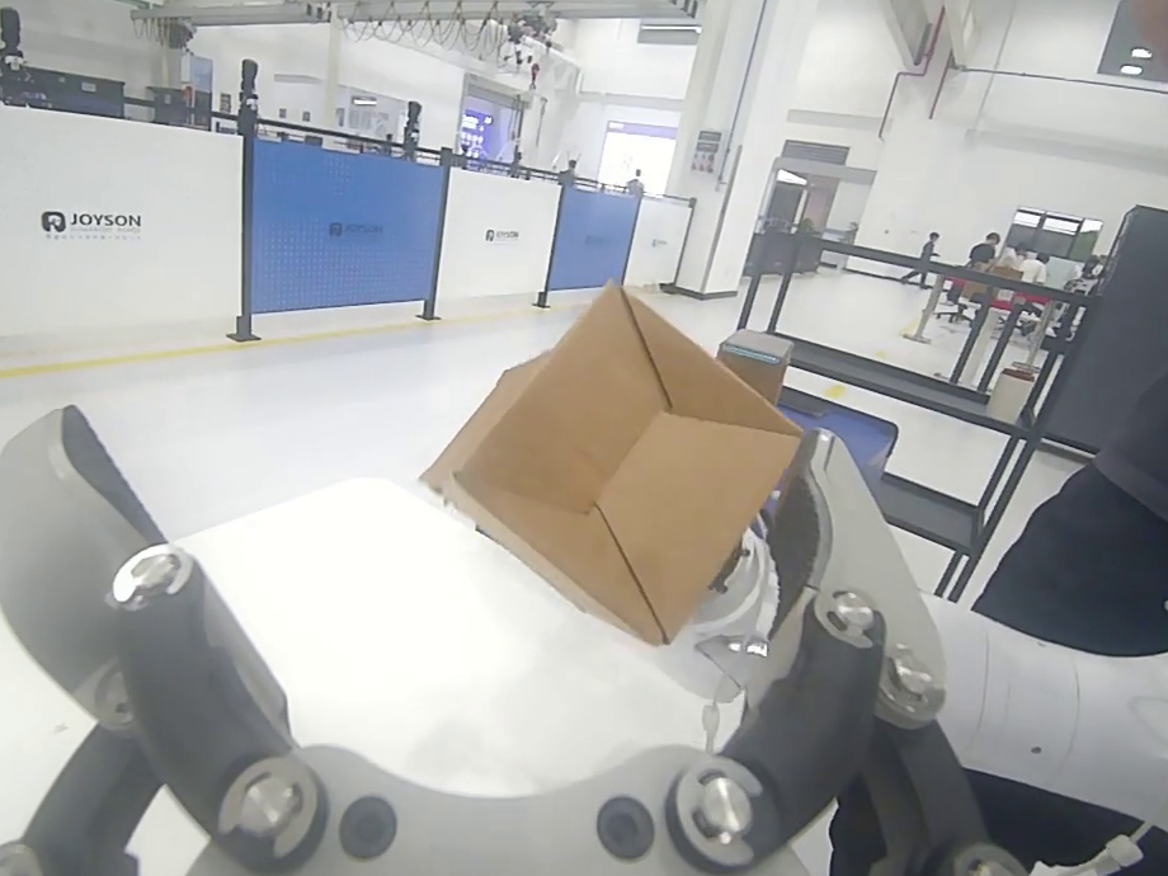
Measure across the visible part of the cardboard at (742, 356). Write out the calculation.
Actual span: about 7.9 cm
Opposite edges: (719, 348), (784, 372)
Apparent span = sqrt((784 - 719)^2 + (372 - 348)^2) = 69 px
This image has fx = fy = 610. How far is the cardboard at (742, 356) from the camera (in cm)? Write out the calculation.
Distance = focal length * actual span / apparent span = 610 * 7.9 / 69 = 69.8 cm
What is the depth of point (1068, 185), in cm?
587.2
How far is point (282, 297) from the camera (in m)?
3.567
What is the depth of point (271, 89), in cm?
603.9
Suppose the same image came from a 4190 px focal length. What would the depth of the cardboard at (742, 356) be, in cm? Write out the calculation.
Distance = focal length * actual span / apparent span = 4190 * 7.9 / 69 = 479.7 cm
